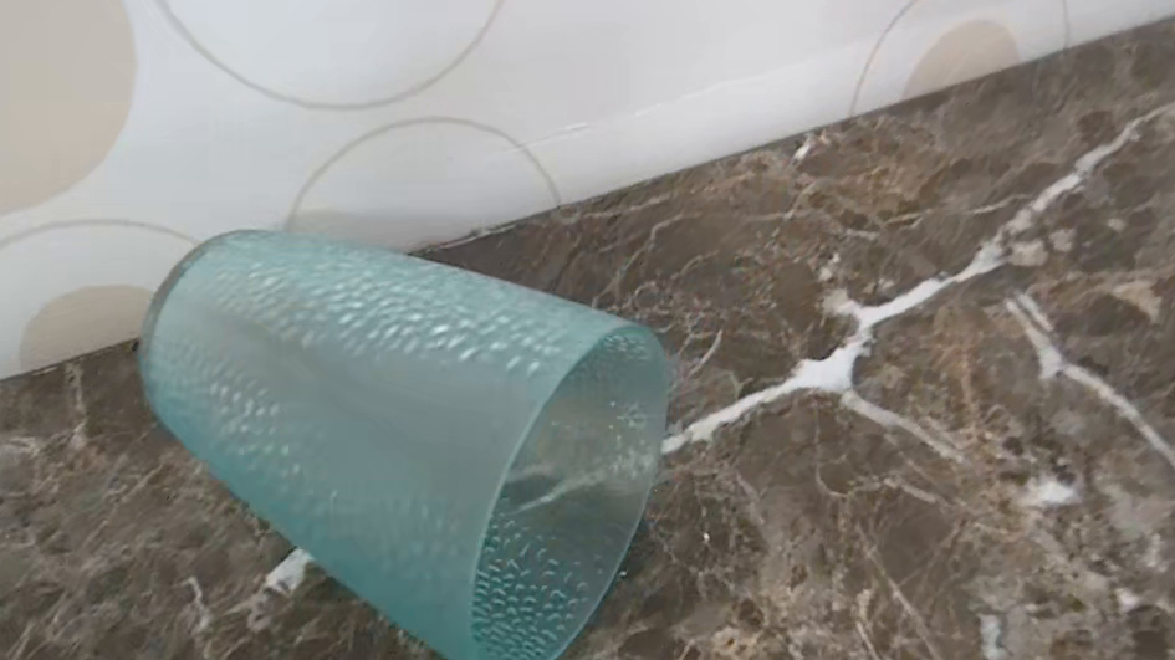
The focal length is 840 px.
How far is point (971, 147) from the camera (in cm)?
30.4
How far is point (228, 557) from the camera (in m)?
0.229
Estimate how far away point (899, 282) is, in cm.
27.2
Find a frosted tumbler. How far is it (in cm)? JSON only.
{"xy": [428, 413], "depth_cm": 16.3}
